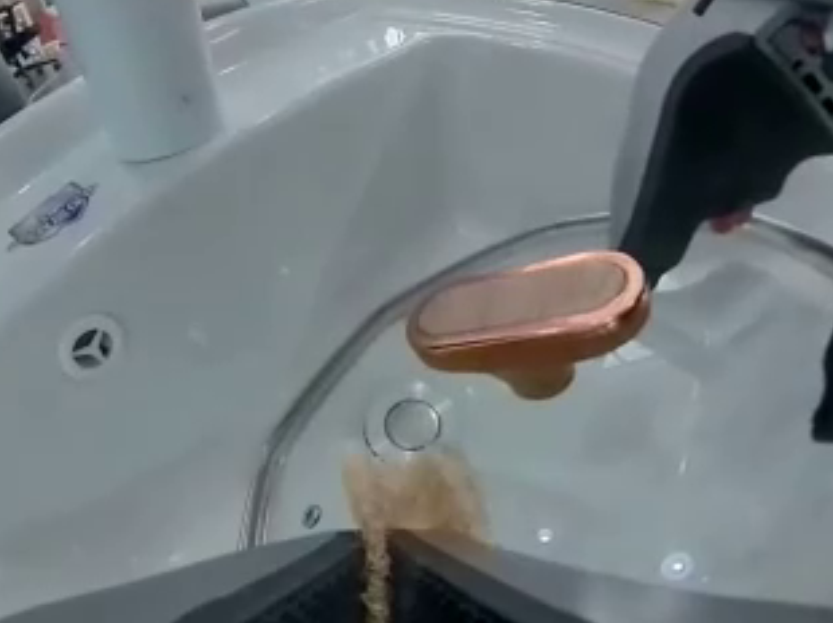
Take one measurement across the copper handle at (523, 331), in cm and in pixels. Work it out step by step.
Real size ≈ 6.8 cm
Edge pixels: (420, 358), (649, 300)
Apparent size = √((649 - 420)² + (358 - 300)²) = 236 px
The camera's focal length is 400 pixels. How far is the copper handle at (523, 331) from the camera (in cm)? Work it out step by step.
Distance from the camera = focal length · real size / apparent size = 400 · 6.8 / 236 = 11.5 cm
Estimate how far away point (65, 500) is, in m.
0.143
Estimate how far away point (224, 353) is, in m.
0.199
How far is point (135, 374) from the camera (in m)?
0.161
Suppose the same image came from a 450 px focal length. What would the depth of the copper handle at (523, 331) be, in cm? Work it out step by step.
Distance from the camera = focal length · real size / apparent size = 450 · 6.8 / 236 = 13.0 cm
